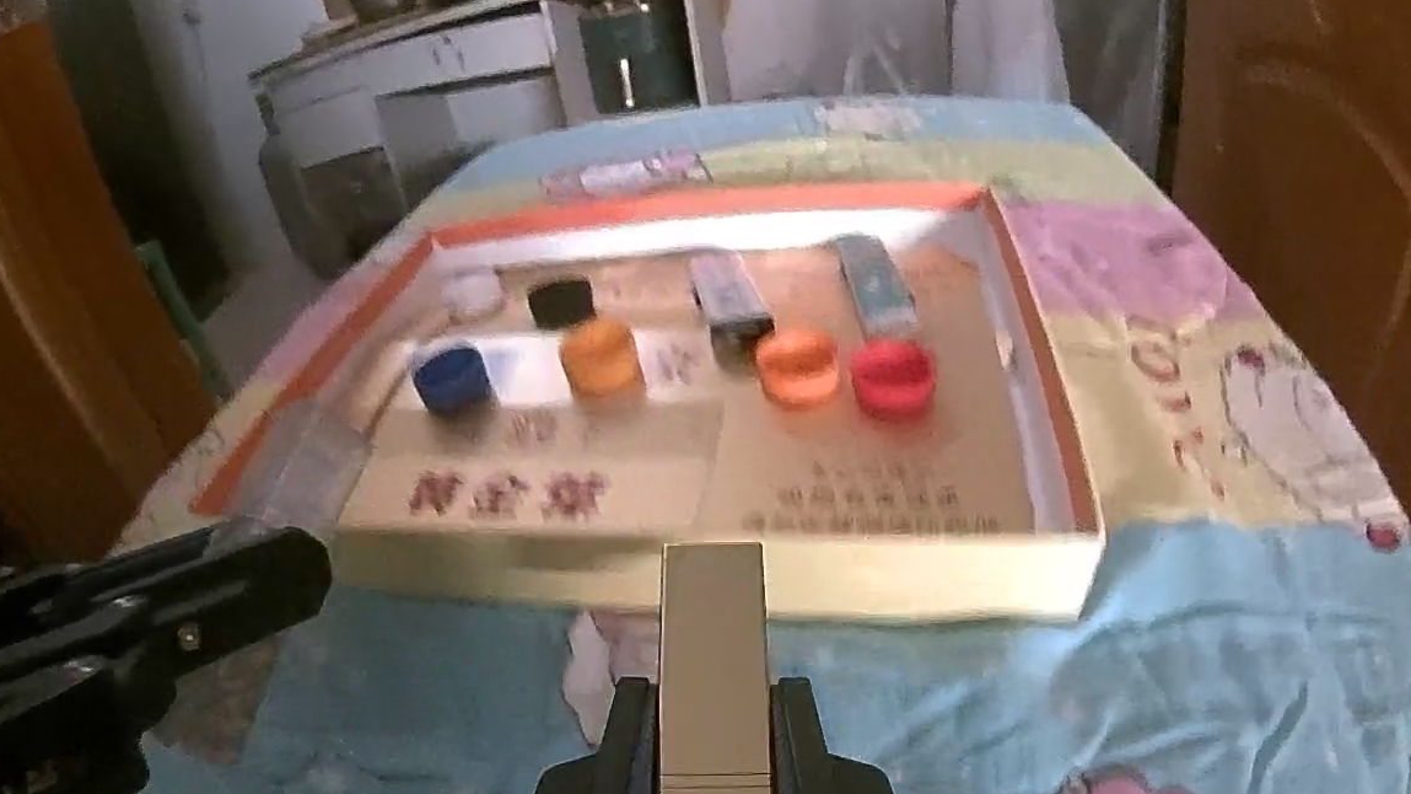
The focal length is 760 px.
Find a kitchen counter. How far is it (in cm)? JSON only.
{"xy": [489, 20], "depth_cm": 141.1}
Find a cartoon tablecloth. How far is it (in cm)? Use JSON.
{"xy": [1164, 745], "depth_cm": 15.7}
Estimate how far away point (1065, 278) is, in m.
0.318
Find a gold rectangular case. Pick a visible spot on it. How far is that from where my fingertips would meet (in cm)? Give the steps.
Where the fingertips would meet: at (726, 712), depth ≈ 12.9 cm
Gold rectangular case: at (712, 696), depth ≈ 11.3 cm
Forward = object depth - fingertip depth = 11.3 - 12.9 = -1.6 cm
Right of the fingertips ≈ -0.2 cm
Down from the fingertips ≈ -0.7 cm
Total distance = √(forward² + right² + down²) = √((-1.6)² + (-0.2)² + (-0.7)²) = 1.8 cm
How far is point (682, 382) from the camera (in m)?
0.280
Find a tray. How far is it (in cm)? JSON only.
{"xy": [857, 579], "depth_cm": 18.7}
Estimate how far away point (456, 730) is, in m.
0.192
